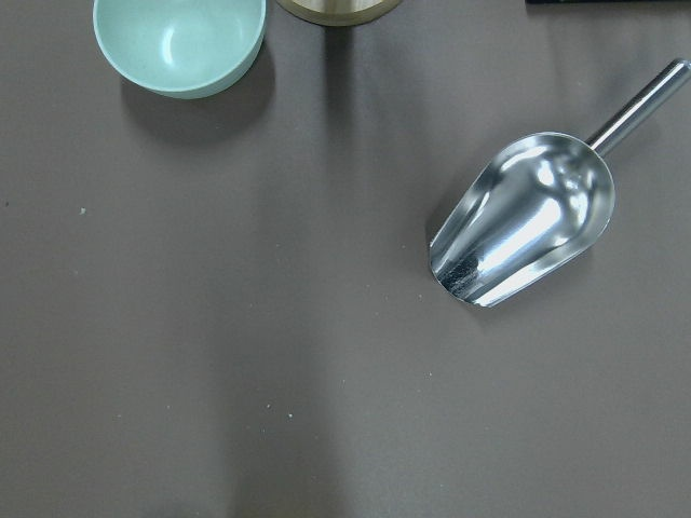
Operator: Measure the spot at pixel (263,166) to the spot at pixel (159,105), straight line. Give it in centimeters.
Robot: 10.8 centimeters
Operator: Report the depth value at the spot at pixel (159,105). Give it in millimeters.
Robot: 433 millimeters
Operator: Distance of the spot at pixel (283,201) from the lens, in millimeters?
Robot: 421 millimeters
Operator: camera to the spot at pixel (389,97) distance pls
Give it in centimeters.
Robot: 42.6 centimeters
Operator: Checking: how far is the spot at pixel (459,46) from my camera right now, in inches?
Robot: 16.8 inches
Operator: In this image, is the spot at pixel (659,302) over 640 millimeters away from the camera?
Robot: Nope
